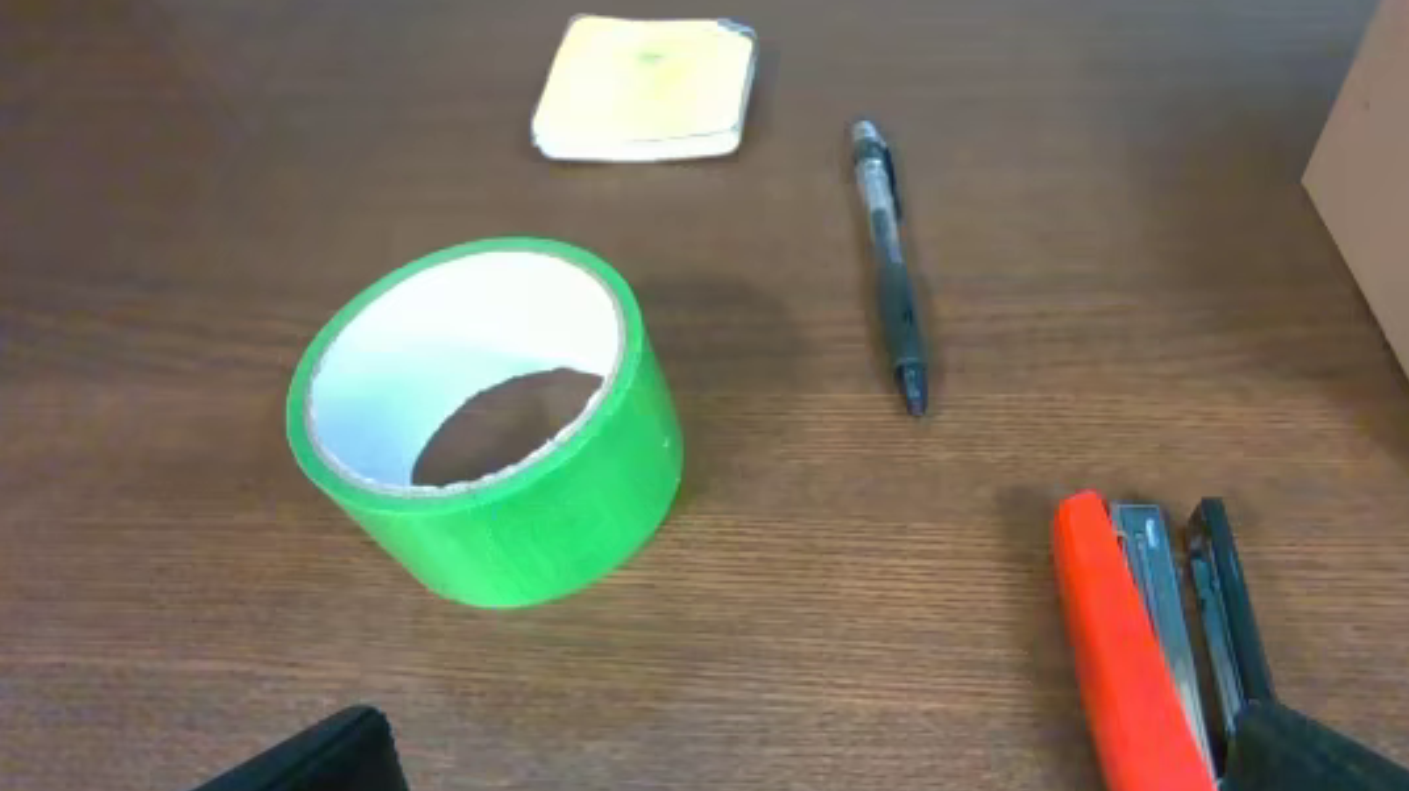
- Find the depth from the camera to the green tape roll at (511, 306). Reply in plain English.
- Somewhere near 25 cm.
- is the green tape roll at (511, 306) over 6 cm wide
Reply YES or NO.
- YES
